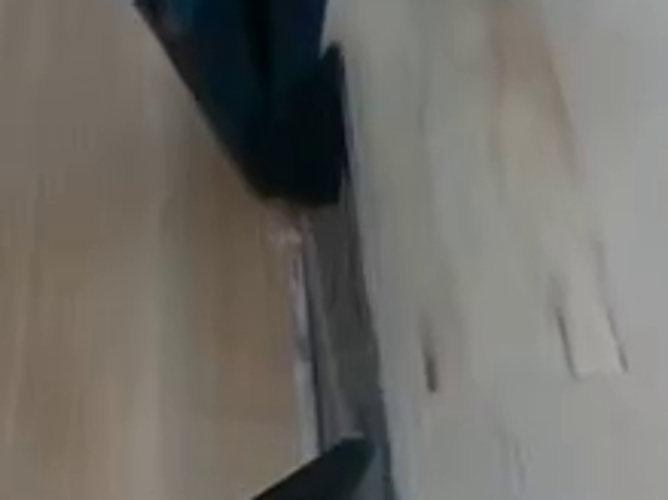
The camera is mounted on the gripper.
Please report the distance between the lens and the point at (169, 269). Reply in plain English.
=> Estimated at 203 mm.
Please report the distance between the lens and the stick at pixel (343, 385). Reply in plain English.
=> Estimated at 185 mm.
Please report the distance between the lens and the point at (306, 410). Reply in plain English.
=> Estimated at 183 mm.
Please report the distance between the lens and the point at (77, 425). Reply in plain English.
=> Estimated at 185 mm.
